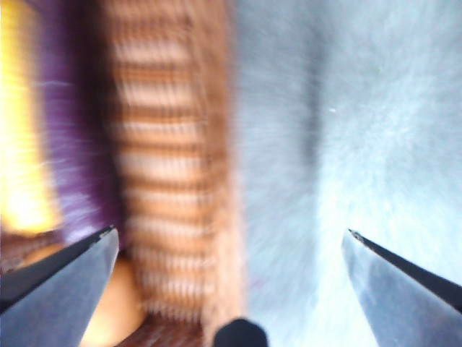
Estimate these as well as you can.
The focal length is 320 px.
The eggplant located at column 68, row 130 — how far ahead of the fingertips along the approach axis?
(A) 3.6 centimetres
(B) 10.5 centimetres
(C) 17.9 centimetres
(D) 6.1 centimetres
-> A
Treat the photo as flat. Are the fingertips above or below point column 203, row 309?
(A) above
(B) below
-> A
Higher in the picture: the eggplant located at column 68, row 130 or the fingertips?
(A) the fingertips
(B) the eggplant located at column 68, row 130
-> B
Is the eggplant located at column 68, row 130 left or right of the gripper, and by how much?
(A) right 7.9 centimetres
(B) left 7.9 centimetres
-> B
